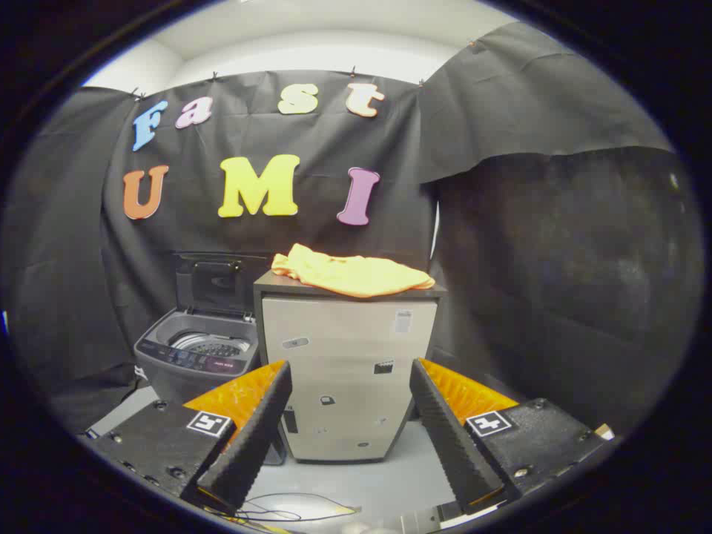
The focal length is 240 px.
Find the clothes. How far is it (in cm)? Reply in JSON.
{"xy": [351, 273], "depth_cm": 50.1}
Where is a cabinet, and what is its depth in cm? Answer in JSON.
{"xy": [348, 371], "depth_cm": 49.1}
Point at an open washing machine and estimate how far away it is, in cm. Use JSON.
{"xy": [199, 356], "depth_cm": 47.6}
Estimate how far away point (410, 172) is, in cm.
98.3
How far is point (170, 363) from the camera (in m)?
0.417
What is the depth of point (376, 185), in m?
1.014
